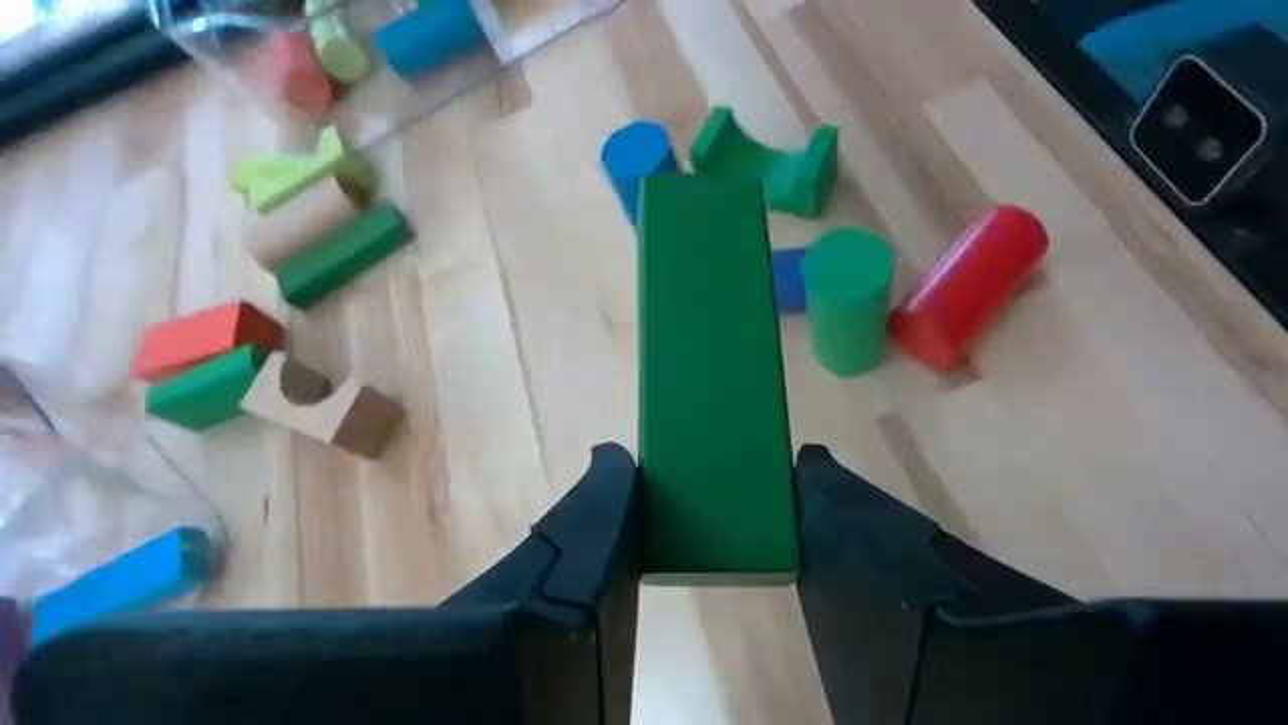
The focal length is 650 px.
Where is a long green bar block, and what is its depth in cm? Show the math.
Pixel: (709, 383)
Opposite edges: (638, 381), (780, 376)
Apparent size = sqrt((780 - 638)**2 + (381 - 376)**2) = 142 px
True size ~ 2.3 cm
Distance from the camera = focal length * true size / apparent size = 650 * 2.3 / 142 = 10.5 cm
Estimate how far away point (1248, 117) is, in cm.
21.1
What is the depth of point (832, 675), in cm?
8.3
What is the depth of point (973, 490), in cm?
23.1
